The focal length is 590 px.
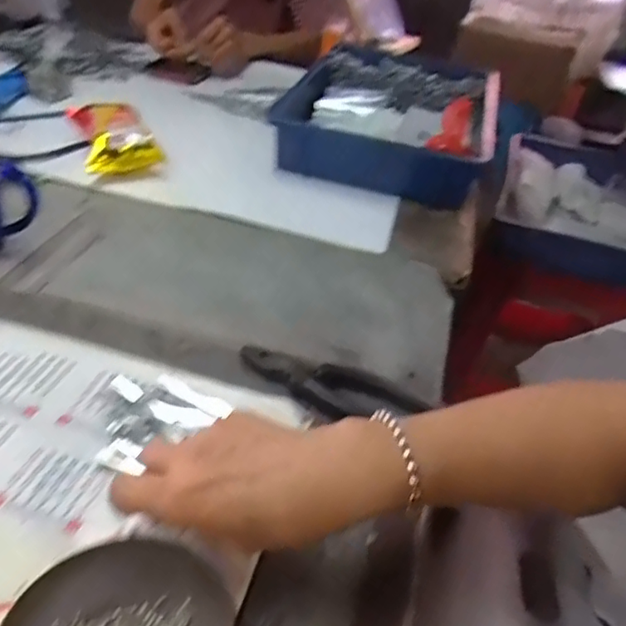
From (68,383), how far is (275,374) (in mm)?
159

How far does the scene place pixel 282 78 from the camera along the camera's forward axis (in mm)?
1127

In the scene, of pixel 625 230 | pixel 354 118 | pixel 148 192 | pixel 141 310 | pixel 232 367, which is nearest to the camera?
pixel 232 367

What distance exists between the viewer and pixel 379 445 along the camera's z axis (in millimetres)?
315

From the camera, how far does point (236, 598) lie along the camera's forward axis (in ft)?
1.074

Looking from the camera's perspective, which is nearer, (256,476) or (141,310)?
(256,476)

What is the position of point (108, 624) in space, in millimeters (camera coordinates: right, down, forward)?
(-108, 165, 315)

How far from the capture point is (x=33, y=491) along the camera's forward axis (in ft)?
1.249

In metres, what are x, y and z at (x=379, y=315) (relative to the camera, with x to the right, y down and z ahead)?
(0.063, 0.002, 0.564)

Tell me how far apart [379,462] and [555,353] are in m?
0.591

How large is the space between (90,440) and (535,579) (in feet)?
2.514

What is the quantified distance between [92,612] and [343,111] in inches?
32.65

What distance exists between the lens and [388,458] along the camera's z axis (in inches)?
12.22

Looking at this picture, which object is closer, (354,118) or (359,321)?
(359,321)

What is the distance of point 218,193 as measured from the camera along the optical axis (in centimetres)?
119.6

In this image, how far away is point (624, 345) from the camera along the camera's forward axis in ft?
2.611

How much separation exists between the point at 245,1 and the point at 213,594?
52.78 inches

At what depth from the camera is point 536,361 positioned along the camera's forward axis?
0.821 metres

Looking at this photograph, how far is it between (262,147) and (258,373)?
64.4 centimetres

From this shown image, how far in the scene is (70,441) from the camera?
16.25 inches

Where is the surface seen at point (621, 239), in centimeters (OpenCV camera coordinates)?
(57.2, -13.6, 110.2)

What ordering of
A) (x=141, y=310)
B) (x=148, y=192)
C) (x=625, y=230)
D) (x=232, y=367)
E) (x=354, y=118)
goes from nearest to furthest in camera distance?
1. (x=232, y=367)
2. (x=141, y=310)
3. (x=148, y=192)
4. (x=354, y=118)
5. (x=625, y=230)

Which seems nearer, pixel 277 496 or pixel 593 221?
pixel 277 496
